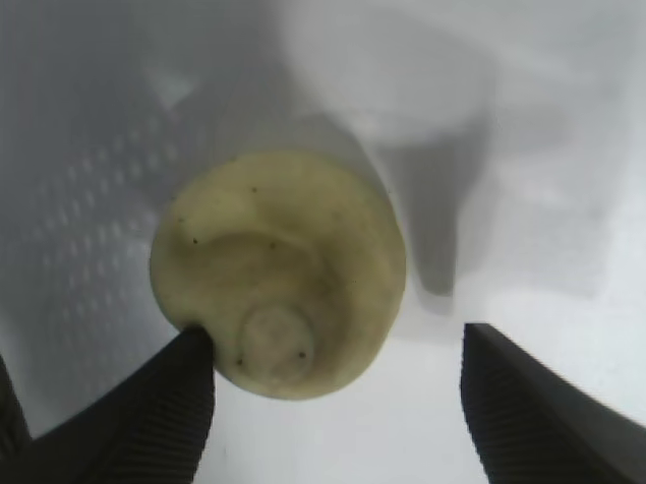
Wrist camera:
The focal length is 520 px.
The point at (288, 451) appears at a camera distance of 16.7 cm.
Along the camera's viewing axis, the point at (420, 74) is 12.4 cm out.
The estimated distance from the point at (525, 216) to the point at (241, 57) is 8.2 cm.
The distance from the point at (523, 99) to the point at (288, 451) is 12.3 cm.
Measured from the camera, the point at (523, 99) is 12.2 cm away.
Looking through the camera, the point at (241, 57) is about 13.1 cm away.
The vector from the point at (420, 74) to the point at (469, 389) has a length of 7.3 cm.
